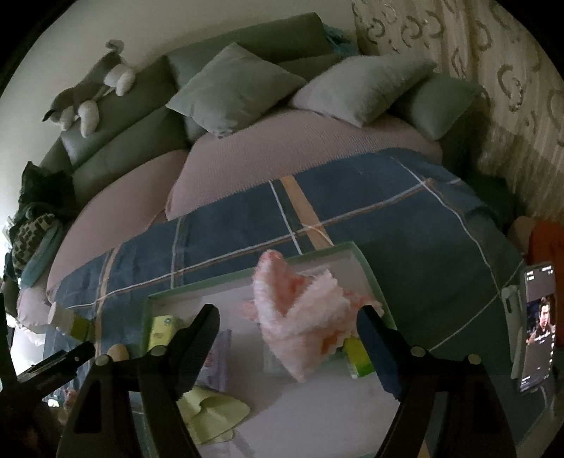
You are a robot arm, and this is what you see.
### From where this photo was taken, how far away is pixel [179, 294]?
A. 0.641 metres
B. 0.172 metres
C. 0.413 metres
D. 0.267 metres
D. 0.267 metres

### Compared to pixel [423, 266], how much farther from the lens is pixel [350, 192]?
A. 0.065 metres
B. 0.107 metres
B. 0.107 metres

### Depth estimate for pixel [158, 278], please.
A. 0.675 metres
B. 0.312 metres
B. 0.312 metres

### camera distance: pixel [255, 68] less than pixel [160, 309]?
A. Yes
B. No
B. No

